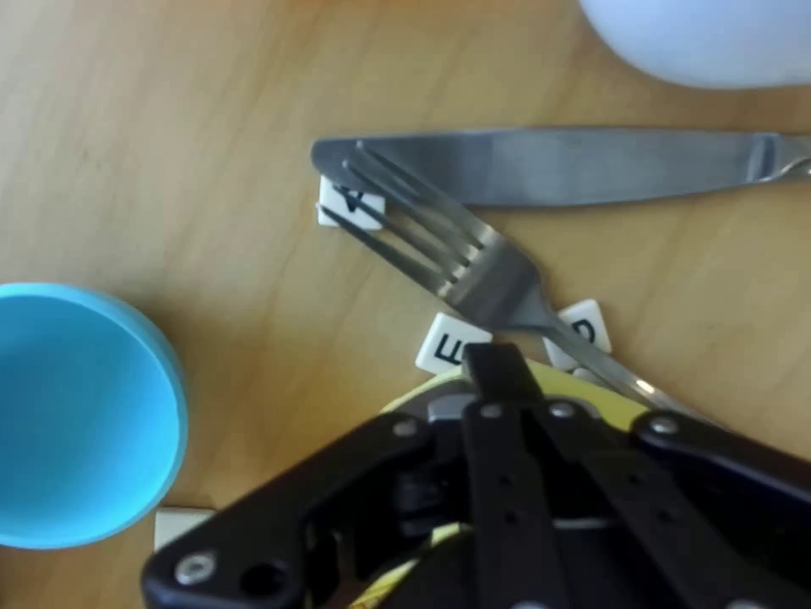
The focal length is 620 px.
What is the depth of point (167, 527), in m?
0.197
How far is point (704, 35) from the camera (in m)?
0.124
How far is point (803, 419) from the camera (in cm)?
20.8
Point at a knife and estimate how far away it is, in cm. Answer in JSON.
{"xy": [557, 166], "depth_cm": 17.7}
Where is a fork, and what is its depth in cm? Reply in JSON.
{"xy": [482, 276], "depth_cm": 18.3}
